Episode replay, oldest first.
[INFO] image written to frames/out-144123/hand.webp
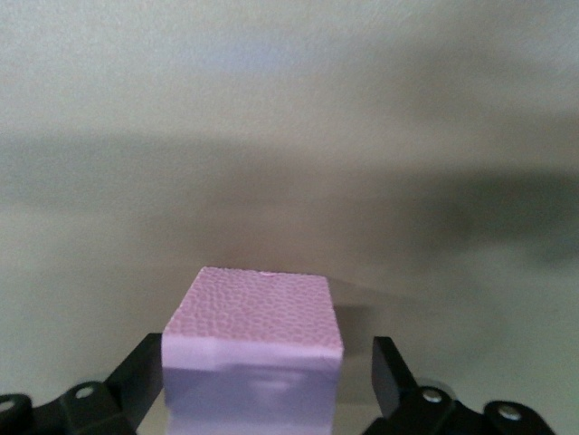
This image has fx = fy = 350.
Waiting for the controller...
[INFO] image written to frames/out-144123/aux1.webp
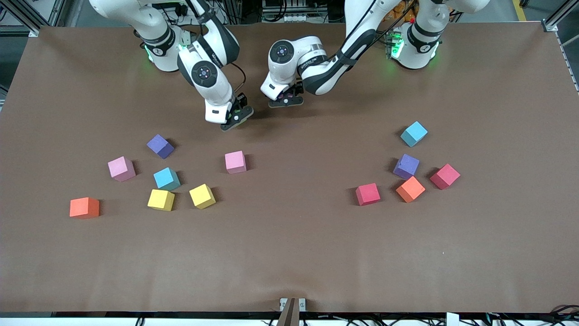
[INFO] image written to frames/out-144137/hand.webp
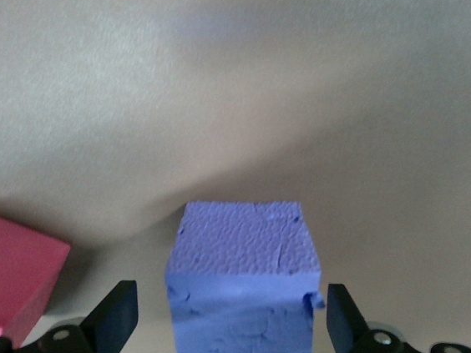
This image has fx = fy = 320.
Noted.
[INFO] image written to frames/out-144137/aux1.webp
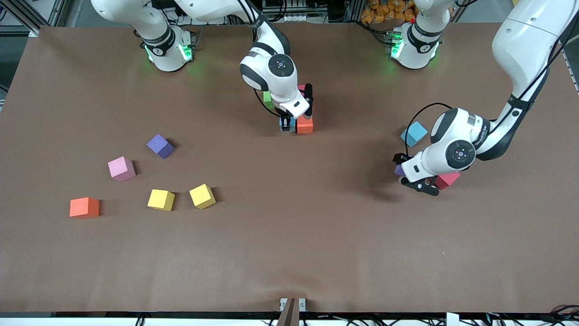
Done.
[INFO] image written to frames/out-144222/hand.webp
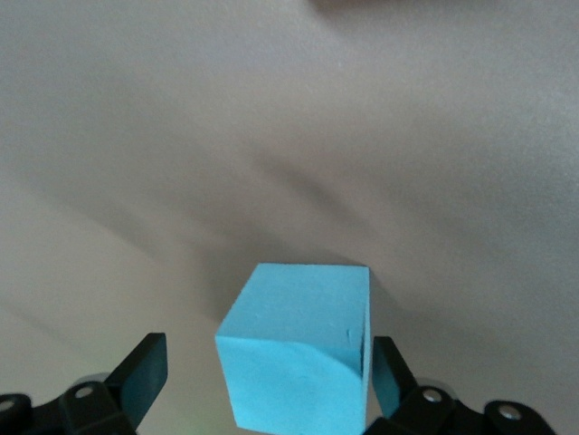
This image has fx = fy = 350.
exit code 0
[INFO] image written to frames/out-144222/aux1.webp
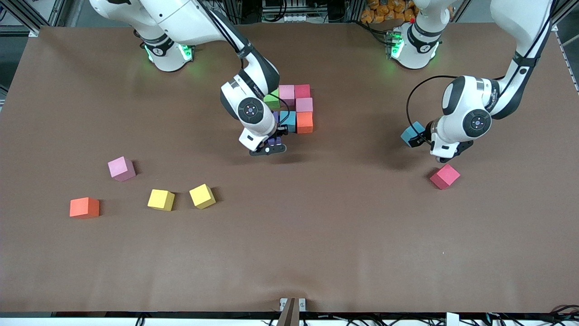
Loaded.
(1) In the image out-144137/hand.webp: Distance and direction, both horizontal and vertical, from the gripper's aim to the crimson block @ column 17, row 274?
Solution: left: 4 inches and up: 1 inch
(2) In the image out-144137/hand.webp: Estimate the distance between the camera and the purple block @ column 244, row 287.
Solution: approx. 5 inches
